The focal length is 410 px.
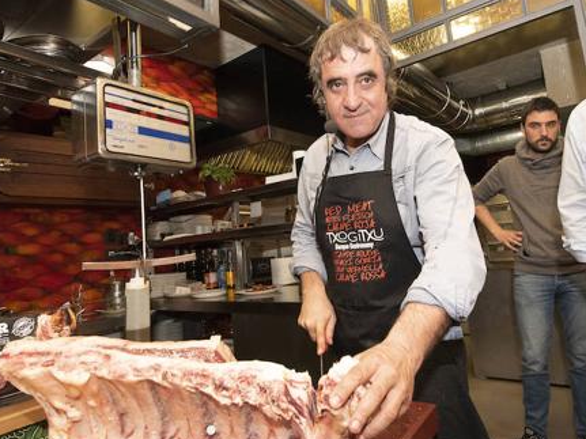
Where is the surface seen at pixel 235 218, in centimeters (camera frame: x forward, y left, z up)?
(350, 48, 1)

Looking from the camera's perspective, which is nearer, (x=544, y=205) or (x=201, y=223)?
(x=544, y=205)

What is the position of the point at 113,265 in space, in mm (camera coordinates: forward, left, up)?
(1323, 563, -145)

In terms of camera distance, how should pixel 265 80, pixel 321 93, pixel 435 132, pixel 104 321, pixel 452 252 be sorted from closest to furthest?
pixel 452 252, pixel 435 132, pixel 321 93, pixel 104 321, pixel 265 80

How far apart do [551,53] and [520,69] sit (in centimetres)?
154

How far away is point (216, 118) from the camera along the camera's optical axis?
13.5 ft

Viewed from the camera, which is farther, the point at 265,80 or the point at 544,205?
the point at 265,80

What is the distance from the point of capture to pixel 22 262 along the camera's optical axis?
10.5ft

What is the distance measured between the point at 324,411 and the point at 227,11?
2.49 m

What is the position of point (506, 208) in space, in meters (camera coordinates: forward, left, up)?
(5.97, -3.24, 0.17)

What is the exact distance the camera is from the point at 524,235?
246 centimetres

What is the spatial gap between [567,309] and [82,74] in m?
2.72

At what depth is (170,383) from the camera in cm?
66

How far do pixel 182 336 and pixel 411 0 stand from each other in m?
3.33

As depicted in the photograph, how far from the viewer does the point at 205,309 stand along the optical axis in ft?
8.45

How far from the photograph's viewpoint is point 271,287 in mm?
2932

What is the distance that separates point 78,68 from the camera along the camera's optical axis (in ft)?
5.17

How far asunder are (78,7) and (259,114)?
185 cm

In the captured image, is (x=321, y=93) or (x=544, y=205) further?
(x=544, y=205)

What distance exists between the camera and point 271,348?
245 centimetres

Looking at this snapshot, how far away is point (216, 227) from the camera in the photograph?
3.60 meters

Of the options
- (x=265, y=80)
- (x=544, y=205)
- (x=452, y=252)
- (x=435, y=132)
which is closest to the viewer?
(x=452, y=252)

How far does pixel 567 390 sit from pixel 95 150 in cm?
379
